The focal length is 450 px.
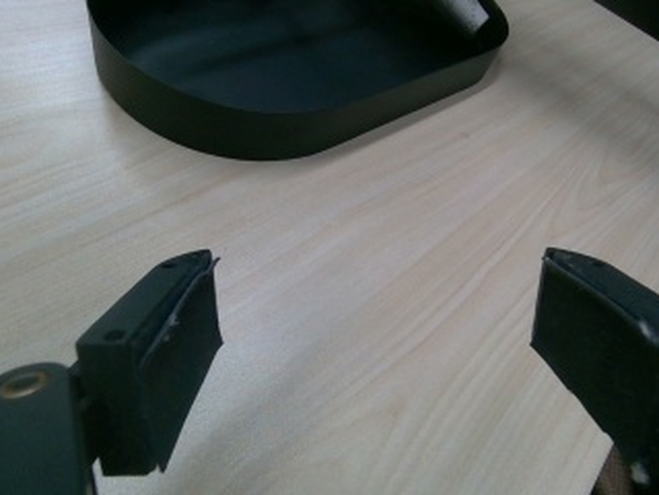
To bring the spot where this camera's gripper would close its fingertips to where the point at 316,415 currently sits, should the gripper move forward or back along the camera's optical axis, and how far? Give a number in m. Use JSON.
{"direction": "forward", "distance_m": 0.040}

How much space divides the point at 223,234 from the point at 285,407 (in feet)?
0.25

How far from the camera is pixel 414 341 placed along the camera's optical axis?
18.1cm

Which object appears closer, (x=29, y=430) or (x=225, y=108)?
(x=29, y=430)

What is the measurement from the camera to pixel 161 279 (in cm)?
8.3

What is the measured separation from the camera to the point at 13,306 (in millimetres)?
148

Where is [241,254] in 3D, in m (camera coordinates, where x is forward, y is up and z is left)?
(0.183, -0.003, 0.036)

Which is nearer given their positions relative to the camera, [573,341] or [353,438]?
[573,341]

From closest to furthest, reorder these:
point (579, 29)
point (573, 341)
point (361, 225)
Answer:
point (573, 341)
point (361, 225)
point (579, 29)

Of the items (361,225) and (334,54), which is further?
(334,54)

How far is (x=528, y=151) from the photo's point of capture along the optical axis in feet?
0.94

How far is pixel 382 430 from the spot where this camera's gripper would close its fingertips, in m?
0.07

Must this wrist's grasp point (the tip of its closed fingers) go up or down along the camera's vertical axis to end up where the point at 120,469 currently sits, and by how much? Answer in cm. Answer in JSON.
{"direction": "down", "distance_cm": 2.7}

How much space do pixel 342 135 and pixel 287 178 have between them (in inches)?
1.66

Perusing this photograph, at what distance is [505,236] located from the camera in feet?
0.77

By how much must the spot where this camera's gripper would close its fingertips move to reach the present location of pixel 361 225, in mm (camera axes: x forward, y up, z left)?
(97, 18, -4)

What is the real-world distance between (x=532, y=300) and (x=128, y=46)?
9.56 inches

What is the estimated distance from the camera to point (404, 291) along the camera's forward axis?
7.66 inches

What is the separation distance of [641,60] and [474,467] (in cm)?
46.9

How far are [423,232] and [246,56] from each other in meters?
0.15

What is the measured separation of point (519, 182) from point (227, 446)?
0.708ft

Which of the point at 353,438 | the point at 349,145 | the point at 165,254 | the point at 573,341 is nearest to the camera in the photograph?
the point at 573,341

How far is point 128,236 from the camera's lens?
0.17 metres

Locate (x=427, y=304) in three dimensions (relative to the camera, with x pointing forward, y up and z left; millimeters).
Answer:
(194, -25, -43)

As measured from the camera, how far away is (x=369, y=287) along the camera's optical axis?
191 mm

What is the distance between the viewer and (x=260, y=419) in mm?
148

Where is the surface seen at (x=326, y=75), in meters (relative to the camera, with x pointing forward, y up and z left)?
(0.273, 0.105, 0.002)
